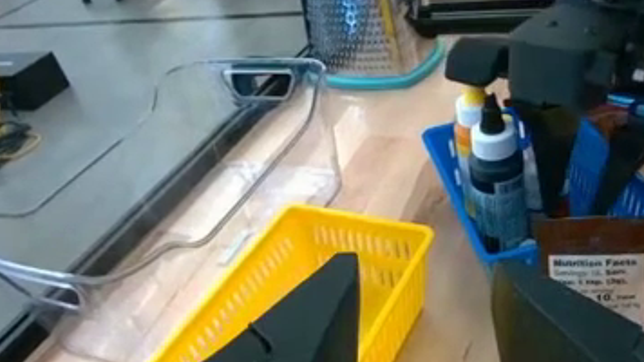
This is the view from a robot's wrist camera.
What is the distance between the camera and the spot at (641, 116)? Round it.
30 cm

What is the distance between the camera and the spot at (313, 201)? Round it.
50 cm

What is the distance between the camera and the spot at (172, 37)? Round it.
339 cm

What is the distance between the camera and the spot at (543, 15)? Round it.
29 cm

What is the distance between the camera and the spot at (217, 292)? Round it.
36 cm

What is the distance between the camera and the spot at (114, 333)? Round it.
44 cm

